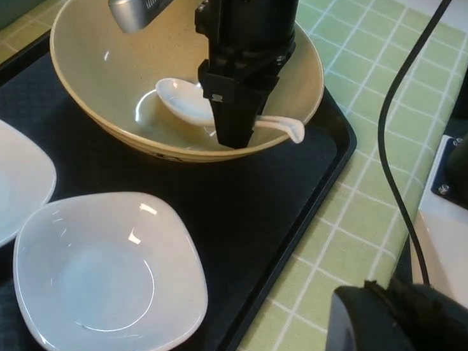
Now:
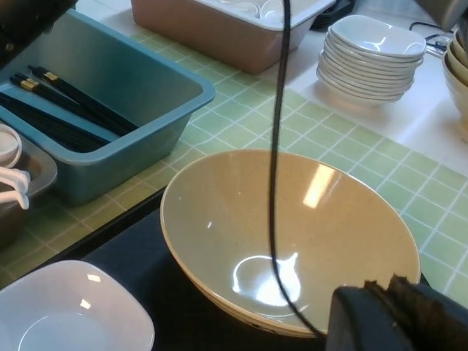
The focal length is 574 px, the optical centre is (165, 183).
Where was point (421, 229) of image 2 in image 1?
[329, 48]
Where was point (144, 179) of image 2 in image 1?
[37, 16]
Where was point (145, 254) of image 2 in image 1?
[42, 97]
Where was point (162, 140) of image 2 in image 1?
out of view
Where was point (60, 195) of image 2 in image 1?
out of view
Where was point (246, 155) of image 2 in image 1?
out of view
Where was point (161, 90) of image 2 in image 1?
out of view
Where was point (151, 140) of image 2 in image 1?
out of view
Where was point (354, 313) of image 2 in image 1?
on the gripper
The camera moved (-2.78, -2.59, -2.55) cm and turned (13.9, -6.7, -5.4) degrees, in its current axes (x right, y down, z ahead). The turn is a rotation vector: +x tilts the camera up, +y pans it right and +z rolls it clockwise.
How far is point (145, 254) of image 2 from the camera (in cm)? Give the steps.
In image 1: (42, 97)
Lens distortion: small
Corrected for the turn = (42, 97) rotated by (-13.9, 6.7, 5.4) degrees = (114, 229)
Shift in x = 114 − 145 = -31 px
Pixels from centre = 114 − 165 = -51 px
Depth = (focal length × move right − pixels from centre × move ahead) ÷ shift = (574 × (-2.78) − (-51) × (-2.55)) ÷ (-31) = (-1595.72 − 130.05) ÷ (-31) = -1725.77 ÷ (-31) = 55.7 cm
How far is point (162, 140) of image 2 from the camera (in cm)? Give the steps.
In image 1: out of view, so can't triangulate
Estimated depth ≈ 63.7 cm
